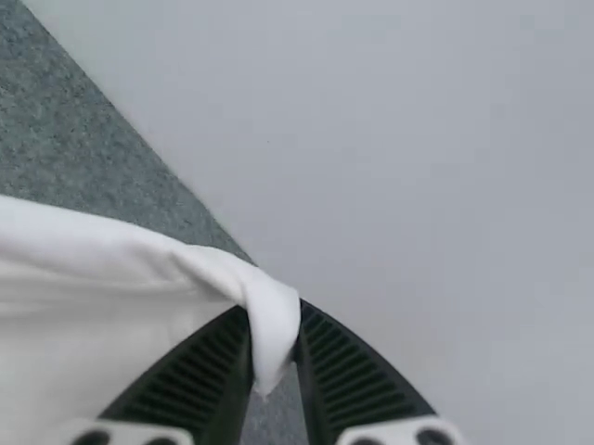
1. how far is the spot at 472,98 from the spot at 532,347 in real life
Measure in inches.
13.3
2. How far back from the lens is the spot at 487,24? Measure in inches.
13.6
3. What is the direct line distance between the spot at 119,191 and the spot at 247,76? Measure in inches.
6.6
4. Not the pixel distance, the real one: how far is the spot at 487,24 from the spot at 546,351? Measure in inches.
16.0
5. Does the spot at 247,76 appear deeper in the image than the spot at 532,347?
No.
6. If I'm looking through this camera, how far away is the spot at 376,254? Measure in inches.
20.1
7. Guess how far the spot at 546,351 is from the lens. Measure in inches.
20.9
